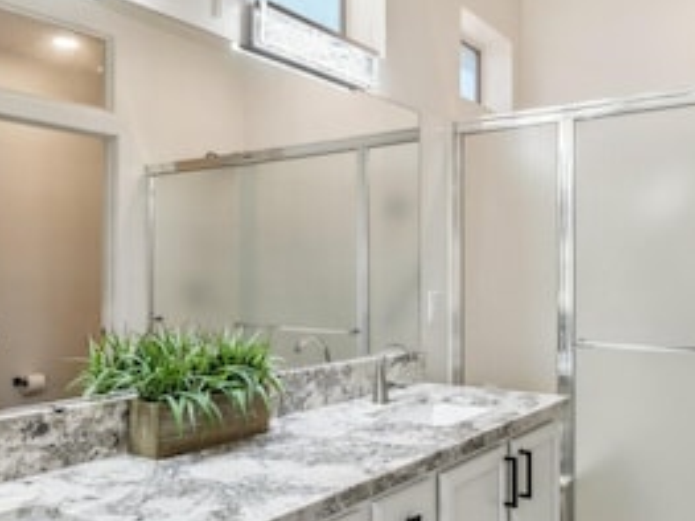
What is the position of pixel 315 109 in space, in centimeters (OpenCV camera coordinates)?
(-11, -50, 242)

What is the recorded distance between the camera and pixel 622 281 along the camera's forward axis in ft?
9.18

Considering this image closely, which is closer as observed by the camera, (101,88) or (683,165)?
(101,88)

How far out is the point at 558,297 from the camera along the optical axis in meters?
2.93

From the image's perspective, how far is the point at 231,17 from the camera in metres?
2.01

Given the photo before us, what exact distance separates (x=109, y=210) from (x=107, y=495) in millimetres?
656

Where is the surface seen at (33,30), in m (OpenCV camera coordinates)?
(-0.67, -0.49, 1.52)

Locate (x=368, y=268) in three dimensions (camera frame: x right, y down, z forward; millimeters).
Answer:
(70, 33, 2644)

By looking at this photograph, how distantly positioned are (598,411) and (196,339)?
172cm

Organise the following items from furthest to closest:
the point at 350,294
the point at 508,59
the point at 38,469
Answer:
1. the point at 508,59
2. the point at 350,294
3. the point at 38,469

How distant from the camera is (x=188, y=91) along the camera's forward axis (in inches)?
75.5

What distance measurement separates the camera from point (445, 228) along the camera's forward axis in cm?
305

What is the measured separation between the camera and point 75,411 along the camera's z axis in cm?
155

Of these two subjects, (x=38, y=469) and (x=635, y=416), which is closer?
(x=38, y=469)

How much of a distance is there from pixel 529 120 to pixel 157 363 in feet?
6.42

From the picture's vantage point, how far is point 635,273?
9.10 ft

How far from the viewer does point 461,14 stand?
3.17m

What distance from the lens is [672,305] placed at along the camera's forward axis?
2.71 meters

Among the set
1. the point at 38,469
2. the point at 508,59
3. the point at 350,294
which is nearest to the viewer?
the point at 38,469

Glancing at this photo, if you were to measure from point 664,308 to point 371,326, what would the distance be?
1082mm

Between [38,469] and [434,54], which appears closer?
[38,469]

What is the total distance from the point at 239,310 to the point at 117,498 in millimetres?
827

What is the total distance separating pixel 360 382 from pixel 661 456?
3.81 feet
